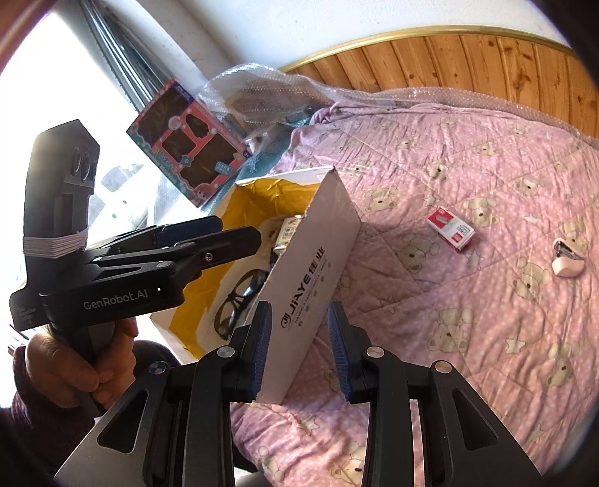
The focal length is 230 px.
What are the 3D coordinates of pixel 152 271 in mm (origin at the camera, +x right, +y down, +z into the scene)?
(-64, 10, 87)

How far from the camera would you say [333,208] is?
0.29 meters

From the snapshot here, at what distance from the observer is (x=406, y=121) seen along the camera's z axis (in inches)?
18.83

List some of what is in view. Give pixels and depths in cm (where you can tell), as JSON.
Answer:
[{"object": "red toy package", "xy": [191, 146], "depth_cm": 73.4}, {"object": "small white staple remover", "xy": [567, 260]}]

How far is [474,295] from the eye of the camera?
0.21 metres

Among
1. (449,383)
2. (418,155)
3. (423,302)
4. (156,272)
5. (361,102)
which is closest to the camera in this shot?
(449,383)

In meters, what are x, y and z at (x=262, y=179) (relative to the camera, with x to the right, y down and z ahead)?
(-0.059, -0.118, 0.382)

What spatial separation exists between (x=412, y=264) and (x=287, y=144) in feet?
1.97

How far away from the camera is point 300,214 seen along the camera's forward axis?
0.43 m

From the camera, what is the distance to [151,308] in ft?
0.29

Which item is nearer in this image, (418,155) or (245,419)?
(245,419)

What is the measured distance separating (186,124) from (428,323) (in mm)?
916

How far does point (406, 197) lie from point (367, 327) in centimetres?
21.9

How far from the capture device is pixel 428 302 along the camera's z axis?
0.24 m

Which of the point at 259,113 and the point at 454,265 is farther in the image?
the point at 259,113

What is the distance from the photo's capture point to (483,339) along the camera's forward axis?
0.582ft

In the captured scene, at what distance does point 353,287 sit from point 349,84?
0.61m

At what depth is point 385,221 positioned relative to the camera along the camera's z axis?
34.8cm
